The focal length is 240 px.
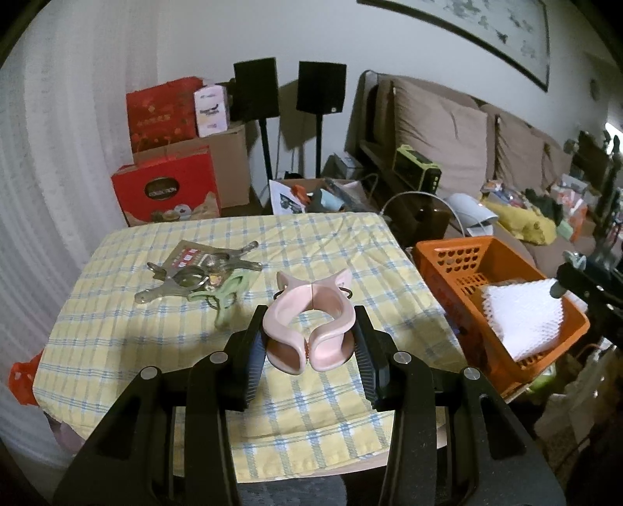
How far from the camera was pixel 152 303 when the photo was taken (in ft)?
0.886

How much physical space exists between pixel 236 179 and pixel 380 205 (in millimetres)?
481

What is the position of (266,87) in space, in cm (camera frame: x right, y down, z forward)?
(-14.1, -53.1, 64.6)

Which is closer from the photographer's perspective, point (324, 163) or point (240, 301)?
point (240, 301)

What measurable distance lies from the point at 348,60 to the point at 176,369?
1227 mm

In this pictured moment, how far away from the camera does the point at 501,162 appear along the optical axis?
91.5 centimetres

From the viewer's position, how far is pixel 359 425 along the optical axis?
0.171 metres

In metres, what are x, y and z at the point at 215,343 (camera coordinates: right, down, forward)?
(-0.104, 0.102, 0.237)

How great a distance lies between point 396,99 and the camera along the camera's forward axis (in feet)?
2.593

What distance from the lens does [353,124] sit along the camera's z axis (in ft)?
3.427

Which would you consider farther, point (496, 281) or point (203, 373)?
point (496, 281)

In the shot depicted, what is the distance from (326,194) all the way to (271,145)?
1.622 ft

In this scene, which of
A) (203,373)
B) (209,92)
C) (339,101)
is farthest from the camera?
(339,101)

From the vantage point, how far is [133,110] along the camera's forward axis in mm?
494

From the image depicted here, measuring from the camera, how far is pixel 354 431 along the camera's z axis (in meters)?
0.167

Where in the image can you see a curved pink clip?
(310, 311)

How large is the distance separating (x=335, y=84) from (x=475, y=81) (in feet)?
3.083

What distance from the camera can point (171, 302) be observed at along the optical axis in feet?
0.899
